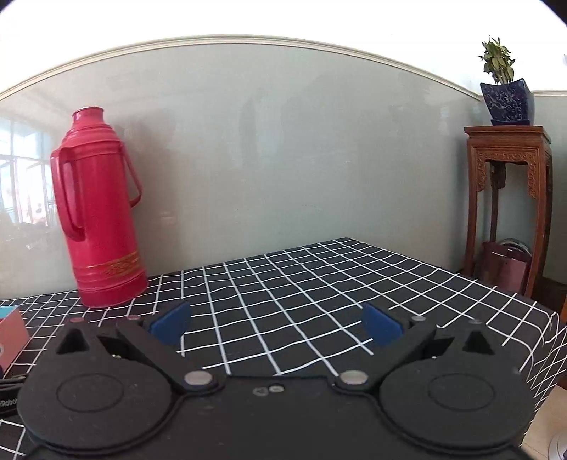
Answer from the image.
is the thermos at (100, 212) closer than 800 millimetres to the camera
(yes/no)

Yes

is the spot at (473, 132) closer than 1000 millimetres to the camera
(yes/no)

Yes

is the spot at (55, 214) closer than 260 millimetres to the camera
(yes/no)

No

